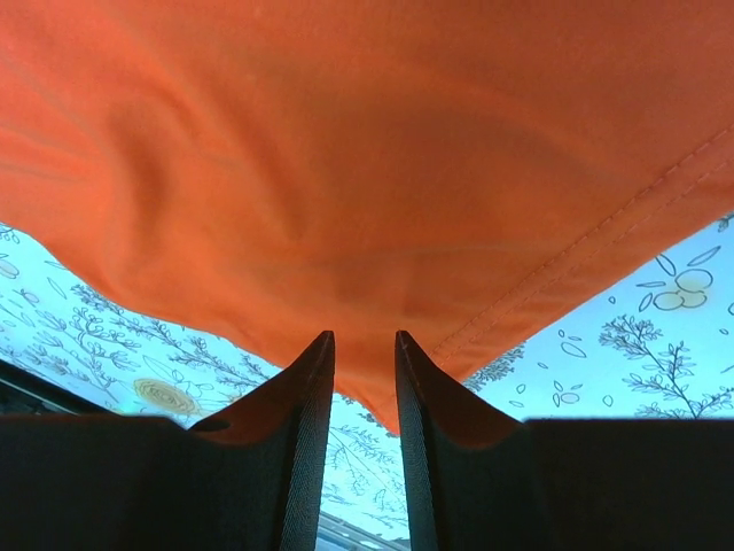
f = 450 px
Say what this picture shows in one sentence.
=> A dark two-fingered gripper is positioned at the corner of an orange cloth lying over a pale surface with a botanical print.
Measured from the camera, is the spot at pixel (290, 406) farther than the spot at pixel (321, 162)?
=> no
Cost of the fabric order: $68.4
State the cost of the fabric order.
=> The fabric order costs $68.4.
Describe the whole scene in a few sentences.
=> A piece of orange fabric with soft folds and a stitched edge fills most of the view, narrowing to a corner near two dark gripper fingers. Beneath it is a pale bluish-white surface printed with line drawings of leaves, sprigs and round shapes.
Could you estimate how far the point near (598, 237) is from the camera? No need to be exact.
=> That's 0.12 metres.
